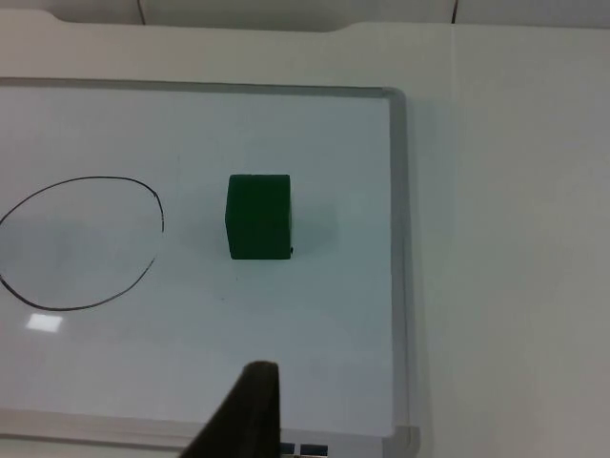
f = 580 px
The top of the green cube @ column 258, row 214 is 5.8 cm above the table.
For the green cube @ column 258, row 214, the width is 4.9 cm.
